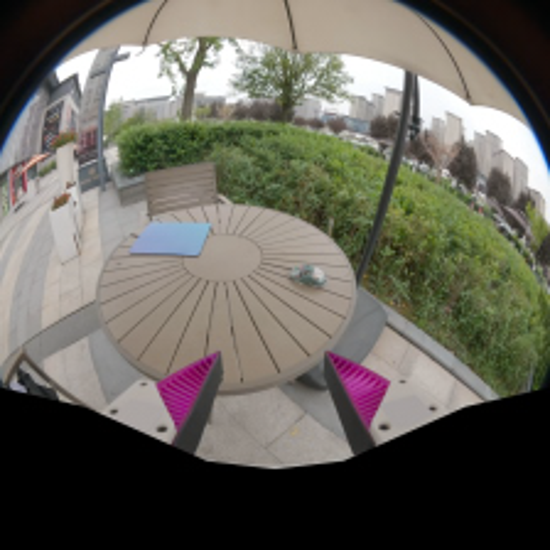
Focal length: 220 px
(1) Find the small grey mouse. Give the pixel, then the depth in inches.
Solution: (310, 276), 22 inches
(2) As seen in the photo, which lies farther from the camera: the parasol pole at pixel (394, 163) or the point at (119, 256)? Answer in a sentence.
Solution: Between the parasol pole at pixel (394, 163) and the point at (119, 256), the one lying at greater depth is the parasol pole at pixel (394, 163).
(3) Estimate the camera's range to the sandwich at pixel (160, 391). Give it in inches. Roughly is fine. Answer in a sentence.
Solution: I can't answer that: there isn't a sandwich in the photo.
(4) Does this frame include the round slatted table? Return a boolean.
Solution: true
(5) What's the range from the camera to the point at (310, 200) in inches? Roughly is fine. Answer in a sentence.
Solution: The camera is separated from the point at (310, 200) by 82 inches.
(6) Is it the point at (288, 344) or the point at (153, 251) that's closer to the camera? Answer in a sentence.
Solution: Between the point at (288, 344) and the point at (153, 251), the lens is nearest to the point at (288, 344).
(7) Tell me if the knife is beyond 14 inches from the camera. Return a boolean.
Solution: I don't see a knife.
